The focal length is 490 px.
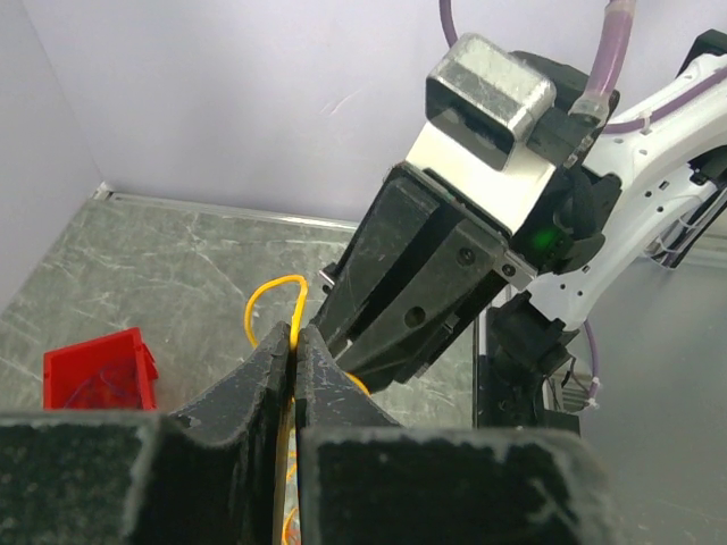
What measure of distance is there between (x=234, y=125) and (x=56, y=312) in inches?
15.93

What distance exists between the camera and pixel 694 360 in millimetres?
718

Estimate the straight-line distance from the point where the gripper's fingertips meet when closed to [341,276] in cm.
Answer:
7.6

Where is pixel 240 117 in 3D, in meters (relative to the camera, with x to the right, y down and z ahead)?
(-0.198, -0.248, 0.769)

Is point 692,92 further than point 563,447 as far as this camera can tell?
Yes

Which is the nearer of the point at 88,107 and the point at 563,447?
the point at 563,447

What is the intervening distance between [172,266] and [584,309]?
0.60 metres

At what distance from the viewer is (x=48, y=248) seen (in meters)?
0.78

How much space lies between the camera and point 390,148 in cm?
78.0

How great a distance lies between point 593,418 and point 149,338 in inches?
24.09

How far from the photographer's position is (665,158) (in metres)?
0.38

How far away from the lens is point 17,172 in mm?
695

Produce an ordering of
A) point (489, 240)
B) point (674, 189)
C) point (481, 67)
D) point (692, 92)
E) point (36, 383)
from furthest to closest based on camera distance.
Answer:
point (36, 383) → point (674, 189) → point (692, 92) → point (489, 240) → point (481, 67)

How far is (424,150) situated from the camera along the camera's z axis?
220 mm

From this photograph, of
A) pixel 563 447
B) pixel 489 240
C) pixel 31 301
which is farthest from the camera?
pixel 31 301

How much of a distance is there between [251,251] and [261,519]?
76.0cm

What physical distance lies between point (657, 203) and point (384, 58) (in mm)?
382

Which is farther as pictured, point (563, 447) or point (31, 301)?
point (31, 301)

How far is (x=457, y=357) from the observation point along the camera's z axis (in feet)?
2.29

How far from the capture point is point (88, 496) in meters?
0.03

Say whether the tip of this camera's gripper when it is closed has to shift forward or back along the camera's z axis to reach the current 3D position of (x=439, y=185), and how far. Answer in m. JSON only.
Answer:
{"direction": "forward", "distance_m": 0.069}

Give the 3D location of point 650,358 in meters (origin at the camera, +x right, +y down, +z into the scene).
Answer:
(0.397, 0.119, 0.717)

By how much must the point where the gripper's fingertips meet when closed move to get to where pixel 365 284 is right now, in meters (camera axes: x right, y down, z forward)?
(0.021, -0.013, 0.069)

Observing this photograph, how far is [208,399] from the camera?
88mm

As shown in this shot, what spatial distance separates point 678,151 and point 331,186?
552mm

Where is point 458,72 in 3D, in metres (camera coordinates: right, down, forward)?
(0.034, -0.072, 0.181)

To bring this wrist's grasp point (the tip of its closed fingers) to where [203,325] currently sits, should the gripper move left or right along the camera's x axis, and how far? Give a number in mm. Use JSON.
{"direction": "left", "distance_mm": 217}
